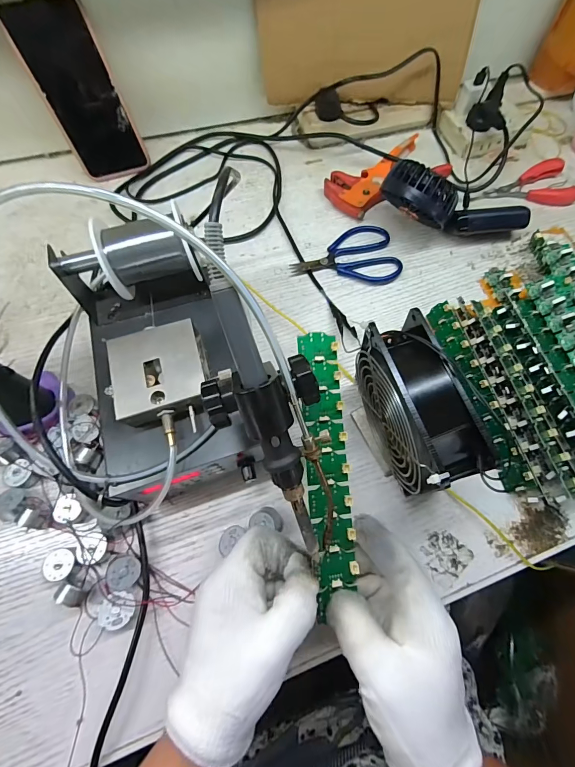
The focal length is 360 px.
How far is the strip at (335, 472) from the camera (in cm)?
25.7
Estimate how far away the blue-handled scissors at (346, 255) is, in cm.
43.2
